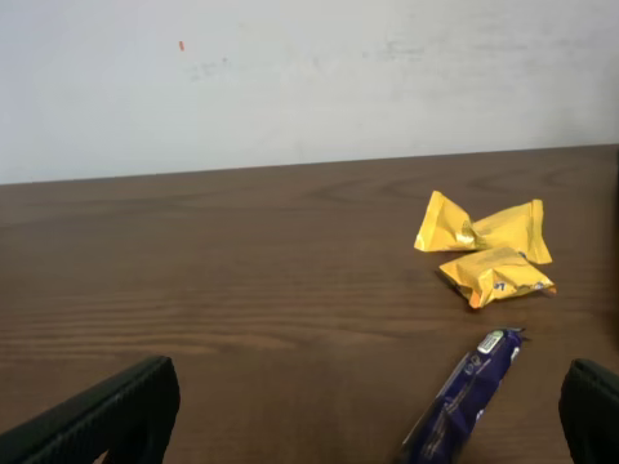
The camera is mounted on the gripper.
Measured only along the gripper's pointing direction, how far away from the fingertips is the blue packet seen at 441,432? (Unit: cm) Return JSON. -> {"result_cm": 8.8}
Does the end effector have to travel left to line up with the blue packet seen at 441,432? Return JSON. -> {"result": false}
